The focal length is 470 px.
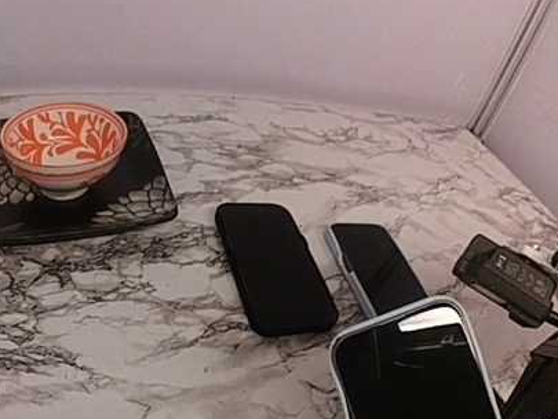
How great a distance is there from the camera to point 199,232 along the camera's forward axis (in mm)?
422

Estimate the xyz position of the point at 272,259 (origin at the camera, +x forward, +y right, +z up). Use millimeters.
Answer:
(403, -6, -44)

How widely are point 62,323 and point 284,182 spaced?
29.8 cm

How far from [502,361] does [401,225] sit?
0.642ft

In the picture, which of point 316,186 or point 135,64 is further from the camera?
point 135,64

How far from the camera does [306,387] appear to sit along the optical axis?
12.68 inches

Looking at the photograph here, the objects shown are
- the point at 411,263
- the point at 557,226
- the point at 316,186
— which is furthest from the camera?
the point at 557,226

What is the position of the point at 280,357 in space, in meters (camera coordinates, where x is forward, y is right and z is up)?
(0.338, 0.001, -0.111)

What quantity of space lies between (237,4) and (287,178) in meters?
0.271

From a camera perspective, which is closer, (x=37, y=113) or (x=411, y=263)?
(x=37, y=113)

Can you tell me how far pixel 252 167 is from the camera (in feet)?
1.758

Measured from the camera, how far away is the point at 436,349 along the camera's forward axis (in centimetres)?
22.3

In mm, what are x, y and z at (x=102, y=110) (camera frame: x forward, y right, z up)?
(418, -167, 97)

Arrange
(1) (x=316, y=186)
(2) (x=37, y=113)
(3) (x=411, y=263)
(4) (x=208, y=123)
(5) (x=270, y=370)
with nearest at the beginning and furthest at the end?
(5) (x=270, y=370)
(2) (x=37, y=113)
(3) (x=411, y=263)
(1) (x=316, y=186)
(4) (x=208, y=123)

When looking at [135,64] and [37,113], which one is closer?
[37,113]

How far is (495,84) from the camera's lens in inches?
34.59

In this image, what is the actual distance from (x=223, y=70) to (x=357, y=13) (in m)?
0.228

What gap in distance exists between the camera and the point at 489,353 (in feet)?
1.326

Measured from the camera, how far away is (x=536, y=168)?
825 mm

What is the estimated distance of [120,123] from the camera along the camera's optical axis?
40.8 centimetres

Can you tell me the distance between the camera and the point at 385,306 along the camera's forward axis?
1.296 ft

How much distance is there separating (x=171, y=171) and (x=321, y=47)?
1.165 ft

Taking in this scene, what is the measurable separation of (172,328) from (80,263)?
0.317 ft
